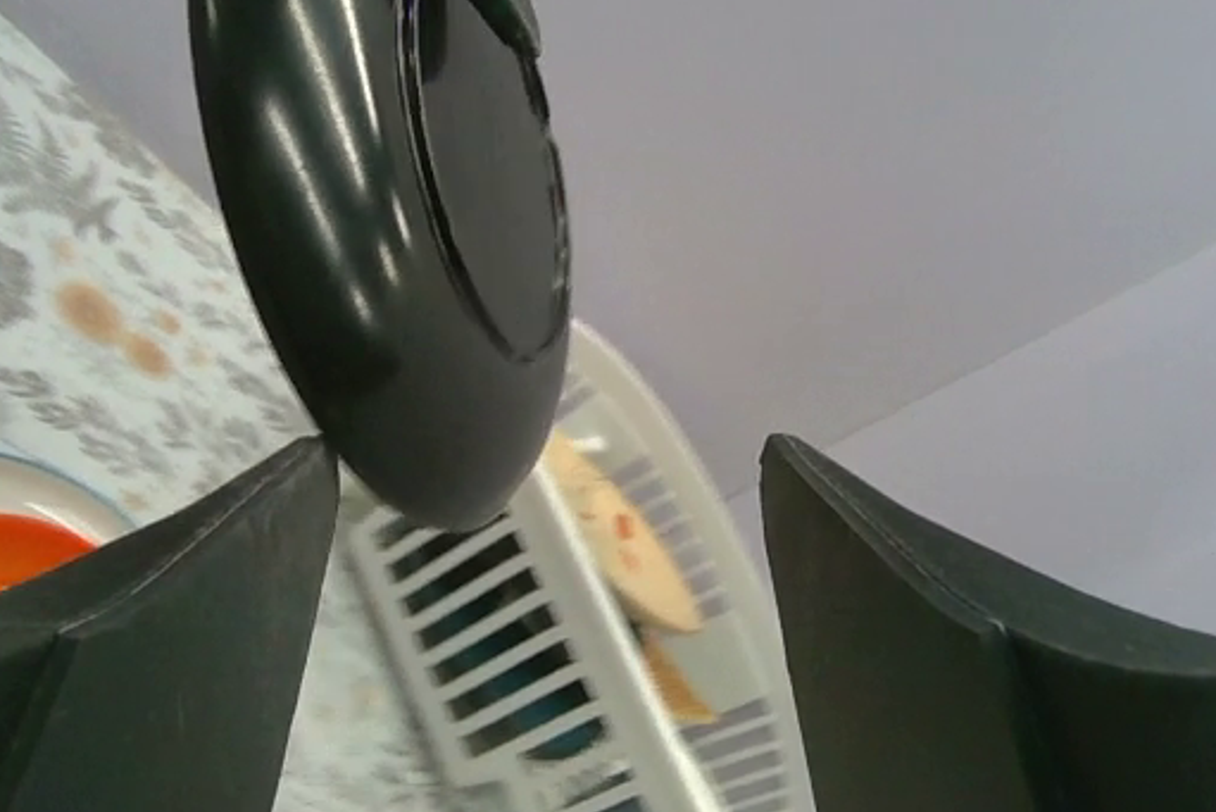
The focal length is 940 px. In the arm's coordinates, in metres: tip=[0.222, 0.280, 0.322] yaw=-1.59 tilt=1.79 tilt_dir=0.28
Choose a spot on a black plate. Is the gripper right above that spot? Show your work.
Black plate: pixel (377, 134)
Going straight down, the gripper lands: below the image
Gap right in the image ≈ -0.053 m
Gap up in the image ≈ 0.018 m
Image right, in the arm's axes = (cos(yaw), sin(yaw)) = (cos(-1.59), sin(-1.59)) = (-0.019, -1.000)
Image up, in the arm's axes = (-sin(yaw), cos(yaw)) = (1.000, -0.019)
Move = gap right · image right + gap up · image up = -0.053 · (-0.019, -1.000) + 0.018 · (1.000, -0.019) = (0.019, 0.053) m
Goal = tip + move = (0.222, 0.280) + (0.019, 0.053) = (0.241, 0.333) m
Distance to move = √(0.019² + 0.053²) = 0.056 m
Lined up (within 0.02 m)? 0.056 ≥ 0.02, so no
